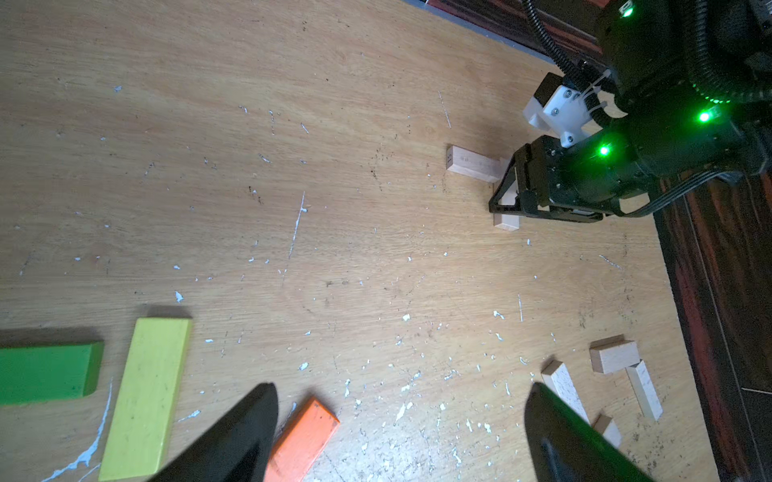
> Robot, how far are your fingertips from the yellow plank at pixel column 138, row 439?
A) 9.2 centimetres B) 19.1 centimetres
B
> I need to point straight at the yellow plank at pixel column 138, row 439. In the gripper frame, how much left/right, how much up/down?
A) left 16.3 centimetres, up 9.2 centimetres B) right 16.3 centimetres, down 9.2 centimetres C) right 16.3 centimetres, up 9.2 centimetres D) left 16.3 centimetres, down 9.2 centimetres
D
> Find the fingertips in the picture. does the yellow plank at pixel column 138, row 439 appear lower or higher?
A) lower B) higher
A
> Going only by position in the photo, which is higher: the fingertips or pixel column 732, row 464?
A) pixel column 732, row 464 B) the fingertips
B
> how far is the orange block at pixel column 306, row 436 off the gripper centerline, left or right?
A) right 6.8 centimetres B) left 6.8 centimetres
B
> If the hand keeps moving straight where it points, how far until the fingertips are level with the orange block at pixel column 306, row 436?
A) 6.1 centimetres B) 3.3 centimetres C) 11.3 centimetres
A
